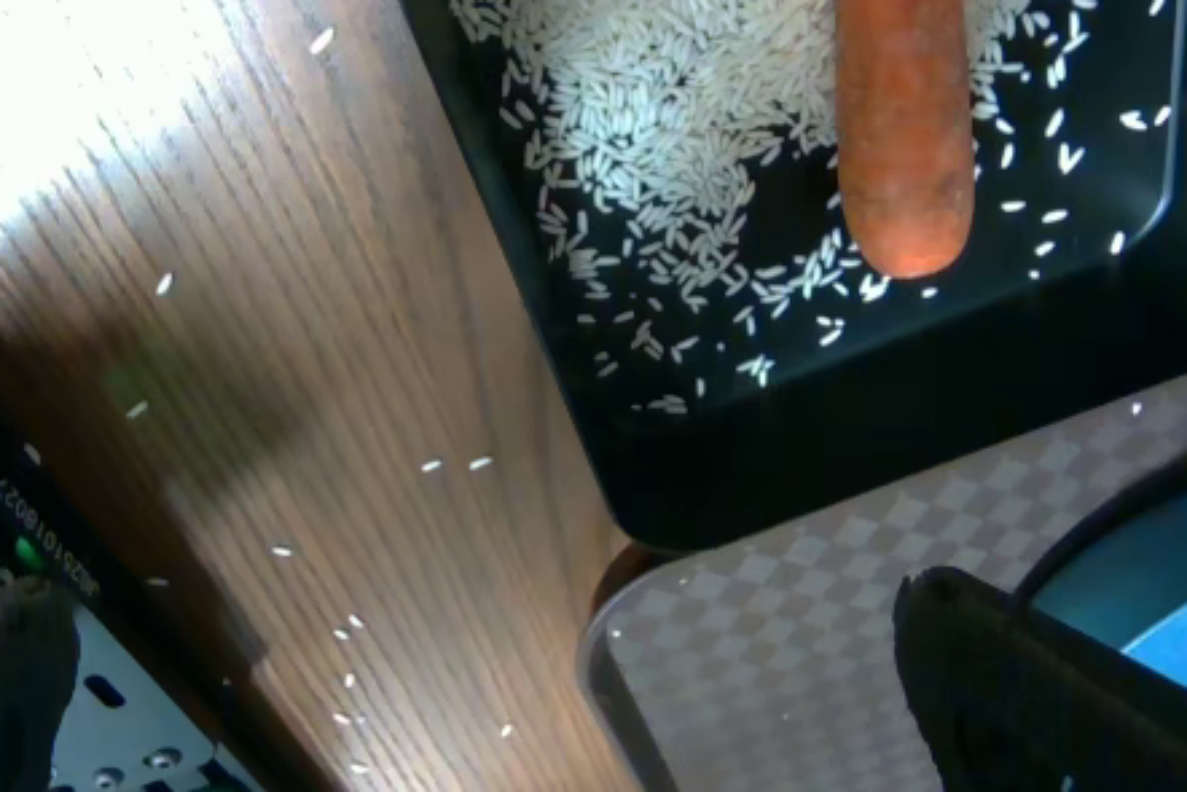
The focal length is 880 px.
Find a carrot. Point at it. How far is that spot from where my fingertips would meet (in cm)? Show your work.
Where the fingertips would meet: pixel (479, 619), depth ≈ 9.5 cm
Carrot: pixel (906, 183), depth ≈ 19.2 cm
Ahead = object depth - fingertip depth = 19.2 - 9.5 = 9.7 cm
Right of the fingertips ≈ 9.3 cm
Down from the fingertips ≈ -6.2 cm
Total distance = √(ahead² + right² + down²) = √(9.7² + 9.3² + (-6.2)²) = 14.8 cm
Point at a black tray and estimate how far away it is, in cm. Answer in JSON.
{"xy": [960, 366], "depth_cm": 24.3}
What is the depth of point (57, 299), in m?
0.214
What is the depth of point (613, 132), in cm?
20.6
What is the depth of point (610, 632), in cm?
29.8
